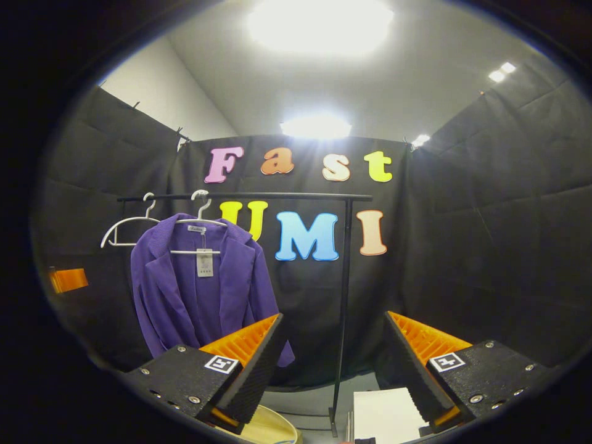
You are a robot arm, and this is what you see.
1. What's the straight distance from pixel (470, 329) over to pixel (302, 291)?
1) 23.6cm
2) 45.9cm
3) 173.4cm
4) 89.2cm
4
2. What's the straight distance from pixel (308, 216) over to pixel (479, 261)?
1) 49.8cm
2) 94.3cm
2
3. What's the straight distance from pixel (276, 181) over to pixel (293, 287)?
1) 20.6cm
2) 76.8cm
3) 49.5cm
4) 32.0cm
2
